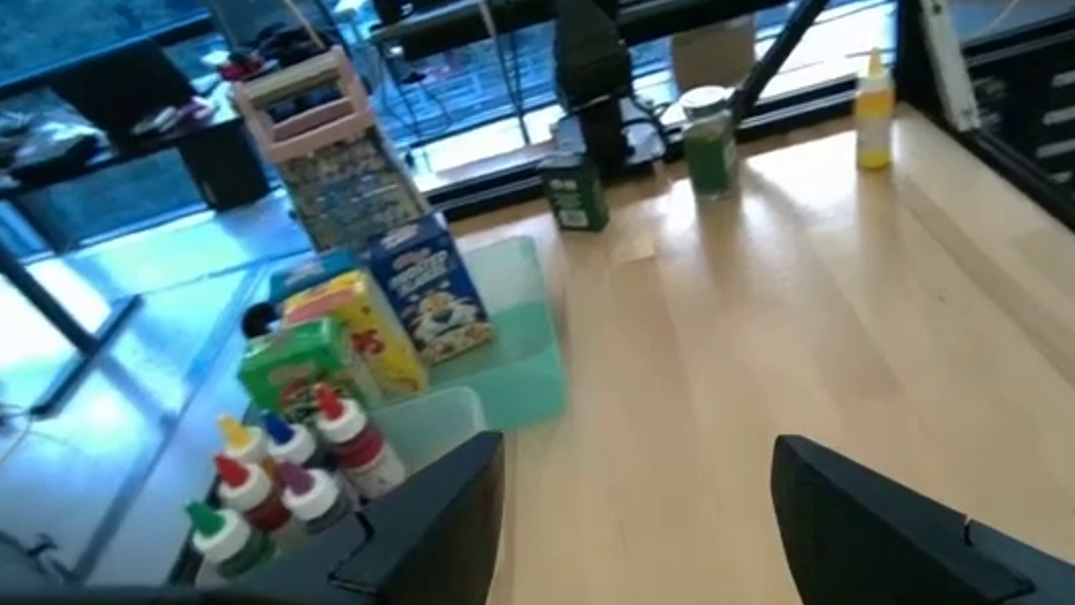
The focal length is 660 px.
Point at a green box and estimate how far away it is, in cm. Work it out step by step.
Location: (297, 358)
Edges: (250, 393), (350, 349)
Size in pixels = sqrt((350 - 250)^2 + (393 - 349)^2) = 109 px
True size: about 7.8 cm
Distance = focal length * true size / size in pixels = 660 * 7.8 / 109 = 47.2 cm
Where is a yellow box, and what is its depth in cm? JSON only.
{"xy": [347, 299], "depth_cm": 49.8}
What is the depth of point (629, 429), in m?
0.493
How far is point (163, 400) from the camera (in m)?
2.268
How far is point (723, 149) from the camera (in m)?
0.669
